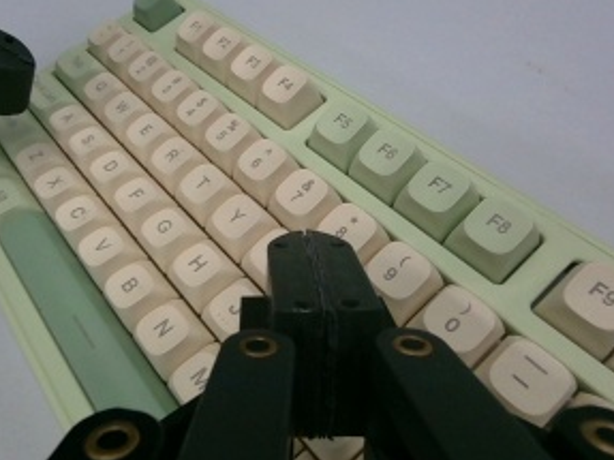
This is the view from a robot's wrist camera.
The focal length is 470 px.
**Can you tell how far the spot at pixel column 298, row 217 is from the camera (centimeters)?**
The camera is 14.0 cm from the spot at pixel column 298, row 217.

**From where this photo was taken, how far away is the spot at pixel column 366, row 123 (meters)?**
Its depth is about 0.150 m.

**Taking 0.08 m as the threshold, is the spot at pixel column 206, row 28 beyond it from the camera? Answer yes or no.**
yes

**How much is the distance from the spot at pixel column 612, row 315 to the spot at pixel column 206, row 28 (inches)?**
Estimated: 6.7 in.

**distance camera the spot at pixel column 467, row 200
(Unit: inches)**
The depth is 5.2 in.

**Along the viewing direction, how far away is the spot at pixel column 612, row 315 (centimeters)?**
Close to 11.1 cm.

